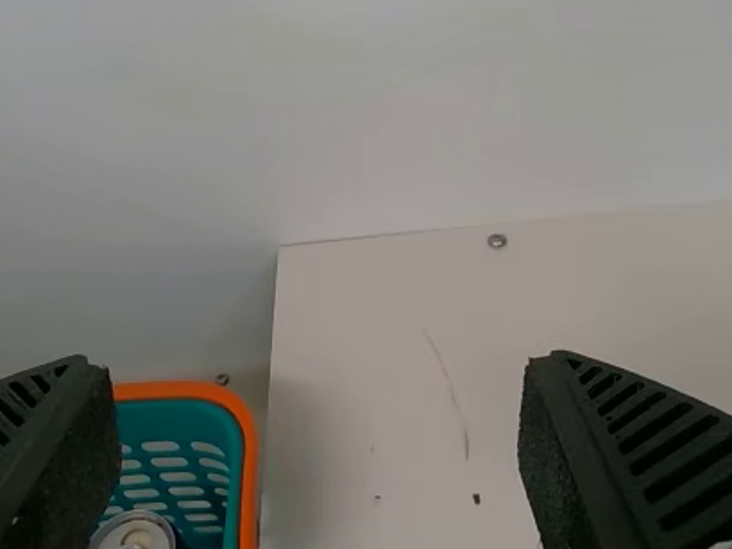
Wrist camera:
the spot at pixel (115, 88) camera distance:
45.3 cm
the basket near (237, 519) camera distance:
34.1 cm
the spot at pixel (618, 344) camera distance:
45.6 cm
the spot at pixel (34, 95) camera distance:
45.4 cm
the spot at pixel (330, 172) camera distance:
50.4 cm
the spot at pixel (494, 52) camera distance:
44.1 cm
